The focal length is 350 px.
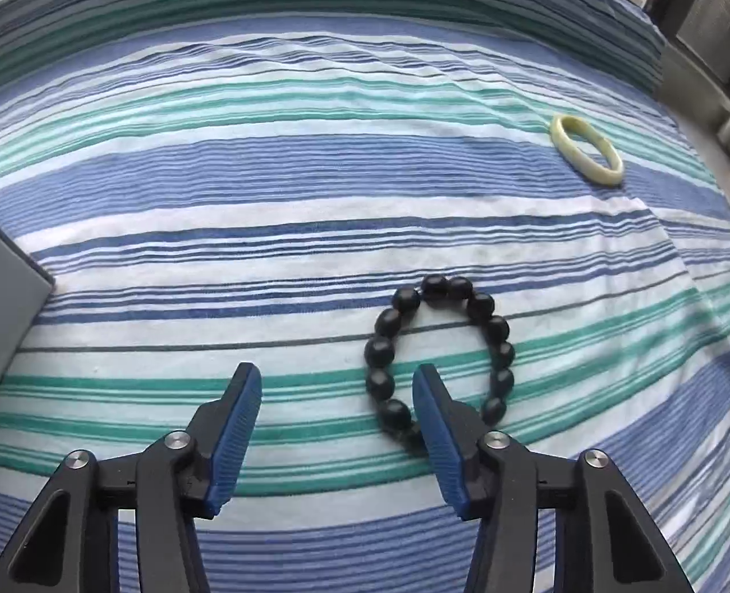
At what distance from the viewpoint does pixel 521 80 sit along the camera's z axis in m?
0.268

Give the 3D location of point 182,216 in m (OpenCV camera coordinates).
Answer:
(-0.089, -0.039, 0.154)

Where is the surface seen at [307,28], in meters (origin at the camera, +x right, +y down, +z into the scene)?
(-0.047, -0.244, 0.251)

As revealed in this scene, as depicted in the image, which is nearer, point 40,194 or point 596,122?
point 40,194

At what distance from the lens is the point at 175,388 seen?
0.402 feet

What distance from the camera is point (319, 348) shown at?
140mm

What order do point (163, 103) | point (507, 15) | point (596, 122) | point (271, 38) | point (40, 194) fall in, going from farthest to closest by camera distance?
point (507, 15) → point (596, 122) → point (271, 38) → point (163, 103) → point (40, 194)

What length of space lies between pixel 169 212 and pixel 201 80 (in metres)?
0.126

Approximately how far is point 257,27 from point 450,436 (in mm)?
345

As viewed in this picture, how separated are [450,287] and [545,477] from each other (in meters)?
0.097

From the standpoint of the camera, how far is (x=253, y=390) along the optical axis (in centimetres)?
10.8

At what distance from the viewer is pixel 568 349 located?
158 millimetres

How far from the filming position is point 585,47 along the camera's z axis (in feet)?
1.119

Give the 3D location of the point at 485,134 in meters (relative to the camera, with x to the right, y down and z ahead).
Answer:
(0.085, -0.110, 0.216)

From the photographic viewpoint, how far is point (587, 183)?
21.6 cm

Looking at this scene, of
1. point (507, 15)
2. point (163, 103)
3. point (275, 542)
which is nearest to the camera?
point (275, 542)

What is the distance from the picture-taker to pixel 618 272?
0.185m

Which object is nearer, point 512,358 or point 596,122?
point 512,358

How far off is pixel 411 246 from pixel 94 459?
5.96 inches

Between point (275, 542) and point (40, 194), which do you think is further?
point (40, 194)

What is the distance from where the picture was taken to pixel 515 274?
17.1cm

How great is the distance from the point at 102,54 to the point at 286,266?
1.056ft

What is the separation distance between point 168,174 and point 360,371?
5.69 inches
